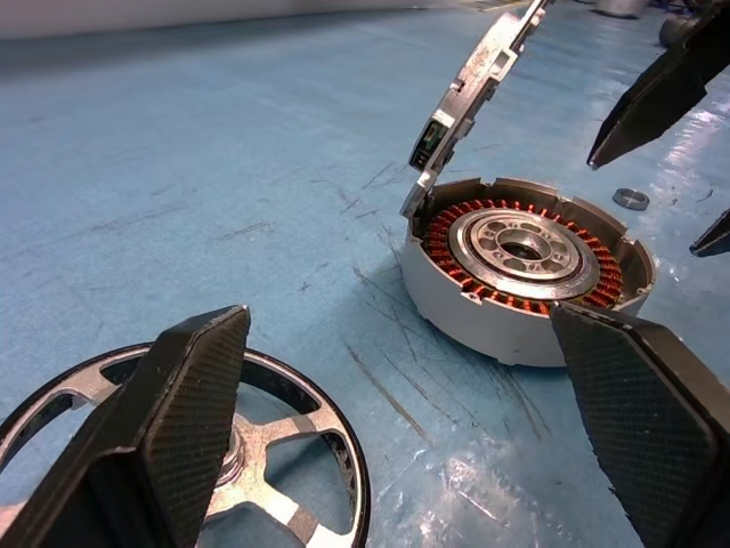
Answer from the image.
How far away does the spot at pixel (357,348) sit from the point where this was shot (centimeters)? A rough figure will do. roughly 16 centimeters
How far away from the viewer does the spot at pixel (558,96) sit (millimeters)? roughly 434 millimeters
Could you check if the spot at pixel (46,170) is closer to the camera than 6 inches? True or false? false
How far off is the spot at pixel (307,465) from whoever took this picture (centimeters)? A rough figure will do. roughly 13 centimeters
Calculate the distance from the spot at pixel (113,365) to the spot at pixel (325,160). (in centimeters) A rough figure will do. roughly 20 centimeters
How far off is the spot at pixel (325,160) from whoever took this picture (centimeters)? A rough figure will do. roughly 28 centimeters
